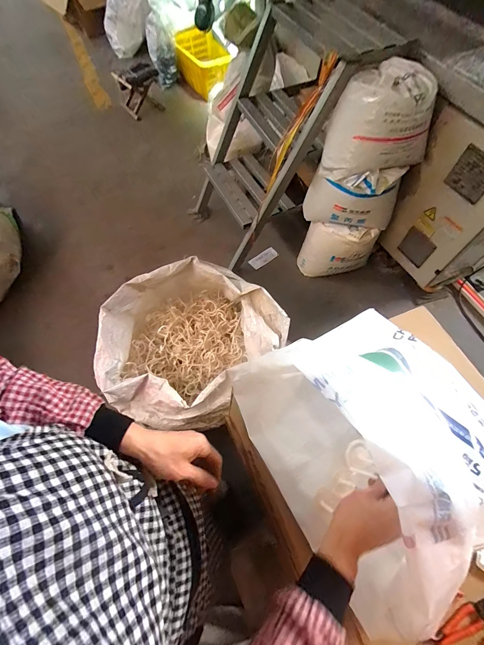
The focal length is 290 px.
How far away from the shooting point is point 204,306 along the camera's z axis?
132.8 centimetres

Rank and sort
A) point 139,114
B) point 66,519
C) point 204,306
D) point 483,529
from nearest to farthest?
point 66,519 → point 483,529 → point 204,306 → point 139,114

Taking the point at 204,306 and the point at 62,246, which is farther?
the point at 62,246

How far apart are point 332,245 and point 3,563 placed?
58.33 inches

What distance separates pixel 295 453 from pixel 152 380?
659 mm

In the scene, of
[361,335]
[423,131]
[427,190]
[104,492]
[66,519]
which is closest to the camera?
[66,519]

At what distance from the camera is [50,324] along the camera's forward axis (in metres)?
1.709

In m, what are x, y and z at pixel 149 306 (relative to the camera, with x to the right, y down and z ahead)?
(-0.438, -0.078, 1.363)

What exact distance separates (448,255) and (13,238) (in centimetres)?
191.3

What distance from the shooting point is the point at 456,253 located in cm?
114.2

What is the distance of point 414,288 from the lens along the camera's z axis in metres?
1.475

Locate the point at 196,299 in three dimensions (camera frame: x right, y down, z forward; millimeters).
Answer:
(-222, -112, 1407)

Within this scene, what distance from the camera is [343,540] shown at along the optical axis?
378 millimetres

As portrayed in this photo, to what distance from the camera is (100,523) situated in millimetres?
239

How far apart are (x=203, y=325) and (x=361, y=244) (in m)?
0.810

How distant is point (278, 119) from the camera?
1286 mm

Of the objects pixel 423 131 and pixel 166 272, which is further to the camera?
pixel 166 272

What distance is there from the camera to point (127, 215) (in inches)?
81.80

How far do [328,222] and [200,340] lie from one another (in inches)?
31.09

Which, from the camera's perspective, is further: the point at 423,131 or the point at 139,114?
the point at 139,114

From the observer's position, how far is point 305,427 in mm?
596

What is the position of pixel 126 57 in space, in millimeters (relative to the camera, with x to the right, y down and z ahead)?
(-543, -1250, 1359)

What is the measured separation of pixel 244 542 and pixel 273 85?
1.931m
